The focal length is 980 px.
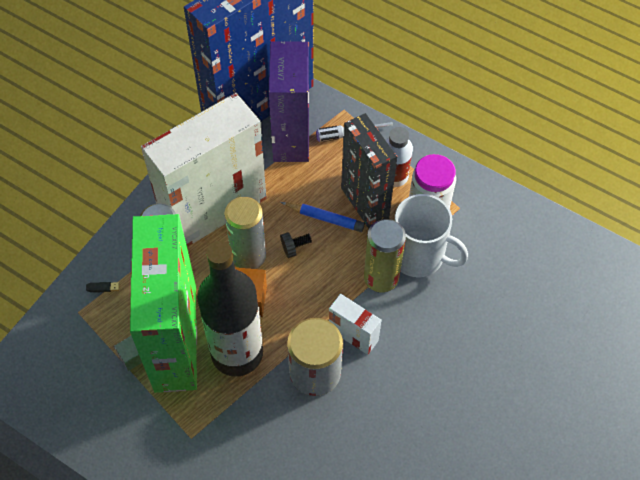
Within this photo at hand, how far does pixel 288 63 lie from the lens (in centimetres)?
144.6

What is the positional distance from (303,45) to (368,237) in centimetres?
31.9

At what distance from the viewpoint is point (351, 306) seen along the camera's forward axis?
4.500ft

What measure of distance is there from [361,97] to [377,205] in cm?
101.0

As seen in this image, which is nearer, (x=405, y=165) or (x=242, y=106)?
(x=242, y=106)

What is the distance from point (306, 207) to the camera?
151.6 centimetres

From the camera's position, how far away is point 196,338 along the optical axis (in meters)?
1.425

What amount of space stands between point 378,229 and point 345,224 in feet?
0.493

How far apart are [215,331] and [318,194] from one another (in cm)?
36.3

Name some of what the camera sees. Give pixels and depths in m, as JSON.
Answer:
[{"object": "bottle", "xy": [230, 314], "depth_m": 1.228}, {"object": "box", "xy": [207, 165], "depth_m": 1.364}]

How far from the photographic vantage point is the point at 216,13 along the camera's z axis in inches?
53.62

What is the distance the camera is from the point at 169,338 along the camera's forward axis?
4.020ft

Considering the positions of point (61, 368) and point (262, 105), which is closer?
point (61, 368)

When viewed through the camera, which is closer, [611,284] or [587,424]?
[587,424]

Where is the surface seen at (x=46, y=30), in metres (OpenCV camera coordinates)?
(-0.706, -0.541, 2.528)

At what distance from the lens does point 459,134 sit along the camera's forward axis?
2373 millimetres

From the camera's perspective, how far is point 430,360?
1412mm

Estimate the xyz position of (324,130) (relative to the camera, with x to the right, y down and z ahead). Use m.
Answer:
(0.007, -0.177, 1.582)
